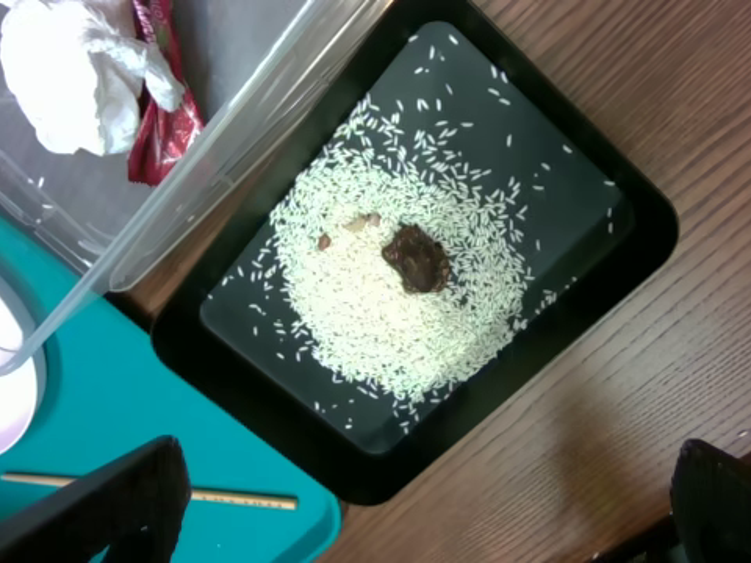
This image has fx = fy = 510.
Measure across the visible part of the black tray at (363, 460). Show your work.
Actual size: about 27.8 cm
Edge pixels: (241, 420), (563, 98)
Apparent size = sqrt((563 - 241)^2 + (420 - 98)^2) = 455 px
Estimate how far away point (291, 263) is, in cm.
32.5
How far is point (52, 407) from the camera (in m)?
0.382
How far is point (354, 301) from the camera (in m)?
0.328
